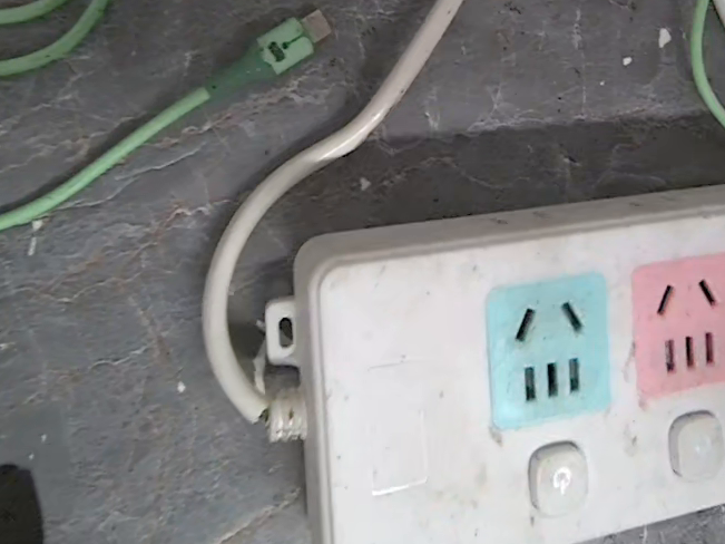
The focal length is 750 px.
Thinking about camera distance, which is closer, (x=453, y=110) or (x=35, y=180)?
(x=35, y=180)

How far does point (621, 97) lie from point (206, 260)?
0.137 metres

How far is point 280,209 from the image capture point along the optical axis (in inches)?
8.49

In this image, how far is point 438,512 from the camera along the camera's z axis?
200 millimetres

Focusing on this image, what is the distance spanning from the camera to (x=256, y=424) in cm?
22.1

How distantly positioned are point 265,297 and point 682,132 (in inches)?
5.62

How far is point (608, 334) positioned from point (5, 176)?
0.163 metres

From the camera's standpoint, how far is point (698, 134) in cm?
24.1

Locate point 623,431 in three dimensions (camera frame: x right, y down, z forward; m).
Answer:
(0.070, 0.037, 0.208)

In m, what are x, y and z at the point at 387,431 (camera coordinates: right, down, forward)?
(0.007, 0.033, 0.193)

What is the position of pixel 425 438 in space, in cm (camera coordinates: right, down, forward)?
(1.6, 3.5, 19.6)

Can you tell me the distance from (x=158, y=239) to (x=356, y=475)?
0.077m

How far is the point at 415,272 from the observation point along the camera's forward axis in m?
0.188

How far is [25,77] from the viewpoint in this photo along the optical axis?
0.198 m

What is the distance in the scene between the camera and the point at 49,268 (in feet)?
0.673

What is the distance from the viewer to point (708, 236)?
8.06 inches

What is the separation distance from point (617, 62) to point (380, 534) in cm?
14.7

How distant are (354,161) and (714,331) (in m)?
0.110

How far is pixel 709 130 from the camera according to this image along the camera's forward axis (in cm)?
24.1
